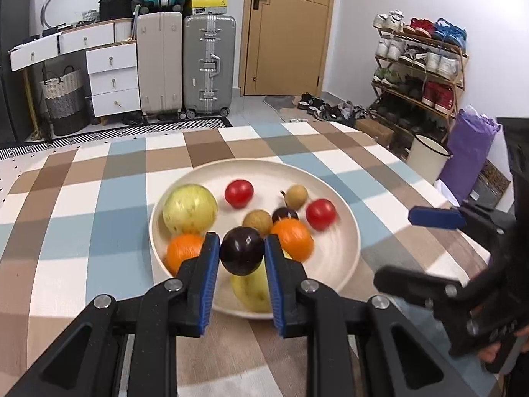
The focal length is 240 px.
the small red tomato at (239, 193) measured width	0.030 meters
the cream plate at (332, 262) to the small red tomato at (239, 193) dist	0.115 meters
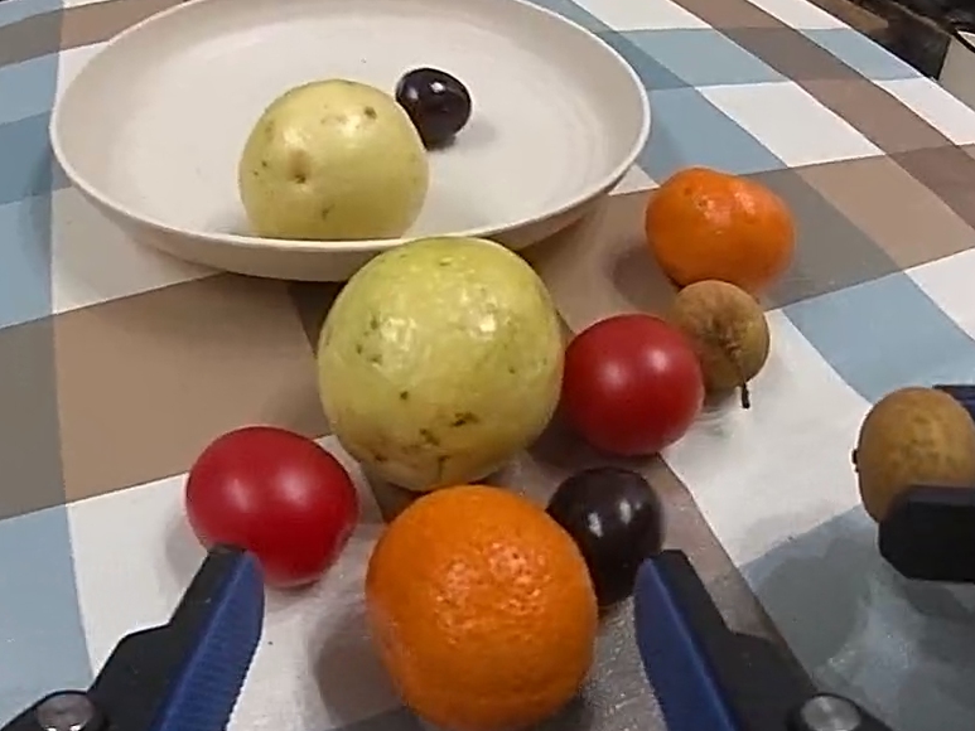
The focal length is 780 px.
the orange at (479, 601) measured width	0.033 meters
the red fruit at (269, 493) to the dark plum-like fruit at (430, 95) dist	0.154 meters
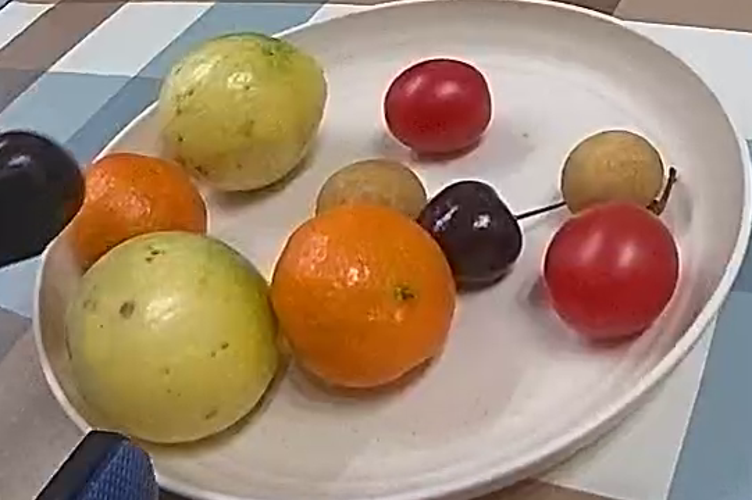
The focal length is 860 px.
the red tomato at (615, 259) measured width	0.031 meters
the plate at (515, 397) to the red tomato at (615, 259) dist	0.040 meters
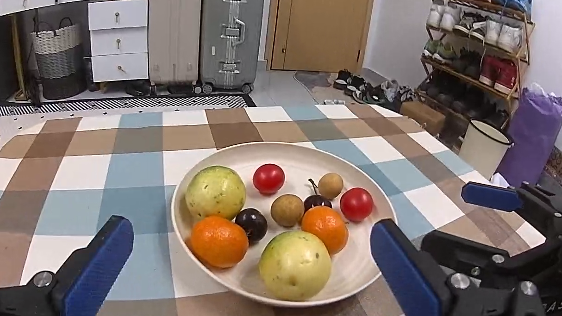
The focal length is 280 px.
the small red tomato at (268, 178) to the cream plate at (355, 270) dist	0.115 meters
